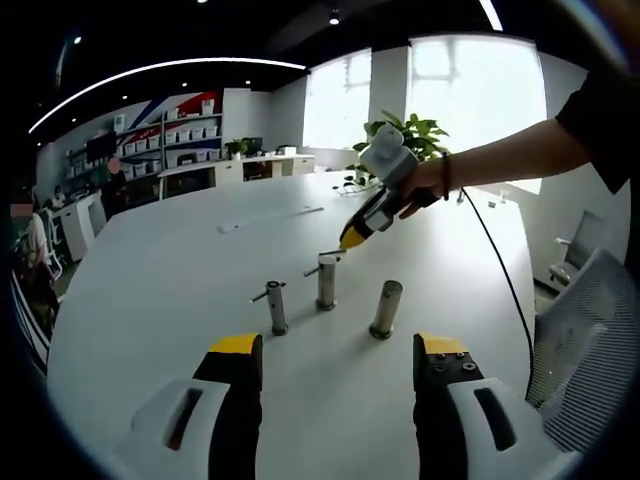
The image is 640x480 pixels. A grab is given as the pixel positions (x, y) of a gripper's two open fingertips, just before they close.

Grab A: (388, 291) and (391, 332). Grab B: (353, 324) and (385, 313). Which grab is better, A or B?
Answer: A

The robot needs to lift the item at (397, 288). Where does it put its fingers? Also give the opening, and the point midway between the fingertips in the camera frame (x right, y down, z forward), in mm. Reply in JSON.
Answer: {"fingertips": [[362, 307], [410, 311]], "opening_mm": 50, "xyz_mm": [54, 66, 200]}

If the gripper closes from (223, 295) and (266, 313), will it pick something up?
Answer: No

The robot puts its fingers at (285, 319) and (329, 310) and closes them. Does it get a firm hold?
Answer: No

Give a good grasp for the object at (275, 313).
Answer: [[247, 299], [301, 316]]

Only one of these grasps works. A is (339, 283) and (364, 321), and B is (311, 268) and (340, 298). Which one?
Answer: B

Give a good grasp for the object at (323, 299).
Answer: [[285, 293], [347, 275]]

